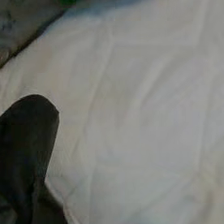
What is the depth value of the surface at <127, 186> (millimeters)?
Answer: around 268mm
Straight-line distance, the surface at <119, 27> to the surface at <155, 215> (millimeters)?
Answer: around 187mm
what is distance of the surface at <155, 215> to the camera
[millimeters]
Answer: around 251mm
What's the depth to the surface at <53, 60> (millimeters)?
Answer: around 346mm
